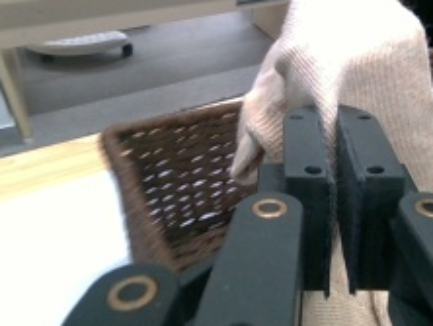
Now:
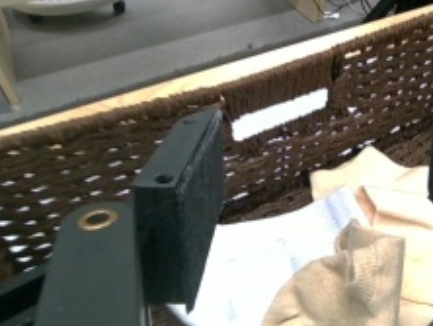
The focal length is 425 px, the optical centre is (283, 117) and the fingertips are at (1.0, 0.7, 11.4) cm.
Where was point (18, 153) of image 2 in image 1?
[158, 131]
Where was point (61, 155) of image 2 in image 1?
[183, 136]
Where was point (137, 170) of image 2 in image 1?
[227, 156]
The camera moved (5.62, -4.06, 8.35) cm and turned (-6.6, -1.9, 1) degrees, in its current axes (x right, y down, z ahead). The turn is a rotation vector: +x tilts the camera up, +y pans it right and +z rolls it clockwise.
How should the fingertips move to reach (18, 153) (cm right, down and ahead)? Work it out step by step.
In image 1: (158, 131)
Lens distortion: small
Corrected for the turn = (158, 131) rotated by (6.6, 1.9, -1) degrees = (173, 84)
Disparity in x = 173 - 18 = 155 px
Pixels from centre = 173 - 283 = -110 px
Depth = (focal length * move right - pixels from centre * move ahead) / disparity = (425 * 5.62 - (-110) * 8.35) / 155 = (2388.5 - (-918.5)) / 155 = 3307 / 155 = 21.3 cm
Right of the camera: about -13.4 cm
Down from the camera: about 1.8 cm
From the fingertips = (right, down, depth) - fingertips = (-13.4, 1.8, 21.3) - (1.0, 0.7, 11.4) = (-14.4, 1.1, 9.9) cm
Between the fingers? no
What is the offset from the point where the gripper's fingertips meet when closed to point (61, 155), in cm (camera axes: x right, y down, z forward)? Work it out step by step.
In image 1: (183, 136)
Lens distortion: small
Corrected for the turn = (183, 136) rotated by (6.6, 1.9, -1) degrees = (198, 89)
Disparity in x = 198 - 61 = 137 px
Pixels from centre = 198 - 283 = -85 px
Depth = (focal length * move right - pixels from centre * move ahead) / disparity = (425 * 5.62 - (-85) * 8.35) / 137 = (2388.5 - (-709.75)) / 137 = 3098.25 / 137 = 22.6 cm
Right of the camera = (x - centre x) * depth / focal length = (61 - 283) * 22.6 / 425 = -11.8 cm
Down from the camera = (y - centre y) * depth / focal length = (155 - 117) * 22.6 / 425 = 2.0 cm
From the fingertips = (right, down, depth) - fingertips = (-11.8, 2.0, 22.6) - (1.0, 0.7, 11.4) = (-12.8, 1.3, 11.2) cm
Between the fingers? no
